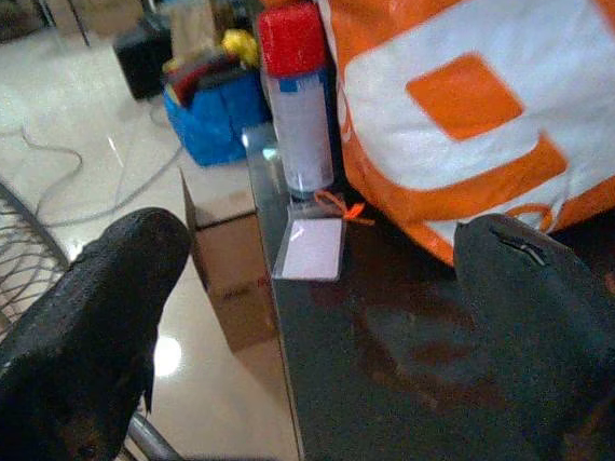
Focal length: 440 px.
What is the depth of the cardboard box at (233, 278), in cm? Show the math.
Actual span ≈ 33.6 cm
Edges: (217, 201), (247, 345)
Span in pixels = sqrt((247 - 217)^2 + (345 - 201)^2) = 147 px
Distance from the camera = focal length * actual span / span in pixels = 440 * 33.6 / 147 = 100.6 cm
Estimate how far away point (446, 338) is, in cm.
33.4
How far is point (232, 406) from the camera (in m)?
0.86
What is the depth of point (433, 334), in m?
0.34
